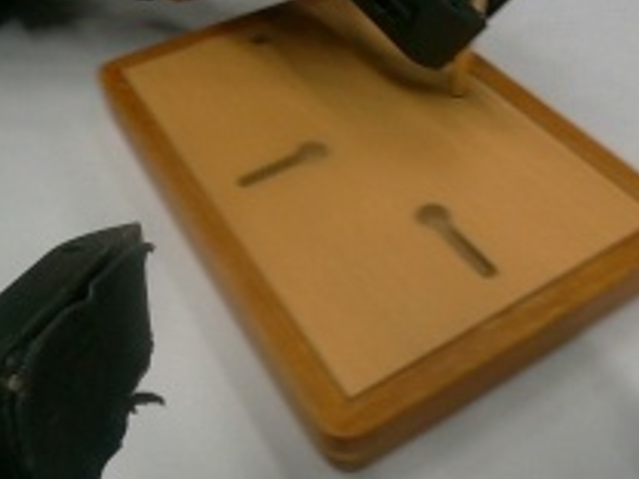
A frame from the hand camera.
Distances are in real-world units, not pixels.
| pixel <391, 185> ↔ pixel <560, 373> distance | 7 centimetres. |
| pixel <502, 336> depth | 16 centimetres. |
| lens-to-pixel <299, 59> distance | 24 centimetres. |
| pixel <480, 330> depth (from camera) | 16 centimetres. |
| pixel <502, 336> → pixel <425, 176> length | 6 centimetres. |
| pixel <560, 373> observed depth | 18 centimetres. |
